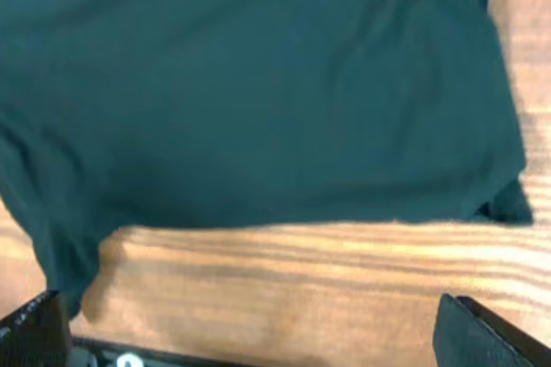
Input: Which half of the photo should I crop off to remove the part of the dark cloth at (191, 22), left or right?
1: left
2: right
Output: 1
Input: Which way should the wrist camera pan, left or right, to bring the dark cloth at (191, 22) to the middle of the image?
1: right
2: left
Output: 2
